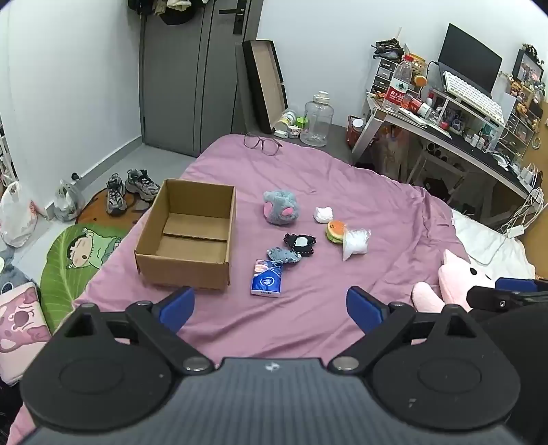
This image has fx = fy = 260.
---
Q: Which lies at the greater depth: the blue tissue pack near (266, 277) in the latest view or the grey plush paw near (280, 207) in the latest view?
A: grey plush paw
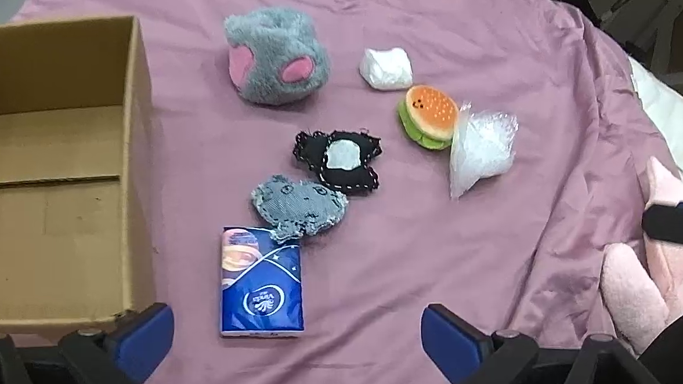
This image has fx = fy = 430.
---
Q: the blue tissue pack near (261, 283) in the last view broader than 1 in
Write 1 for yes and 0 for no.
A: 1
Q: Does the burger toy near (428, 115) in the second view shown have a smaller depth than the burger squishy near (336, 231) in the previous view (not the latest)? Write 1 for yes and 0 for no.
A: 1
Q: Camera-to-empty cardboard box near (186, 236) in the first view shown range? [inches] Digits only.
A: 20.2
